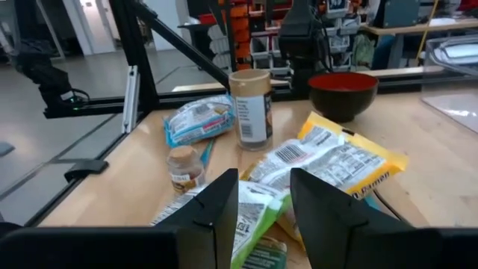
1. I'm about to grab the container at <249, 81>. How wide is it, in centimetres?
About 4.9 cm across.
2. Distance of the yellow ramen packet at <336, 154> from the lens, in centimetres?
Roughly 25.7 cm from the viewpoint.
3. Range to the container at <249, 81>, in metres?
Approximately 0.322 m.
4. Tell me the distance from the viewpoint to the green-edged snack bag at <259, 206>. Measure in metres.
Estimated at 0.166 m.
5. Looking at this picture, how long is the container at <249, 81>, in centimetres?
Estimated 12.0 cm.
